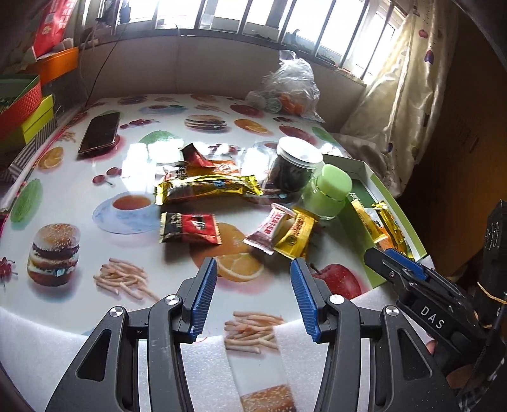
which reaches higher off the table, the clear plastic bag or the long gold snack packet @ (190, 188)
It's the clear plastic bag.

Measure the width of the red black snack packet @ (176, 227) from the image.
Maybe 30 mm.

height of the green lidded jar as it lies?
I'd say 64 mm.

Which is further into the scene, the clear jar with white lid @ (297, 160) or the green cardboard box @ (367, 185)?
The green cardboard box is the more distant one.

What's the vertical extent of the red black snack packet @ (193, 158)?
It's 34 mm tall.

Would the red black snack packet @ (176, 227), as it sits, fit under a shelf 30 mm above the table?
yes

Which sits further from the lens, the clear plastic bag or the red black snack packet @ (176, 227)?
the clear plastic bag

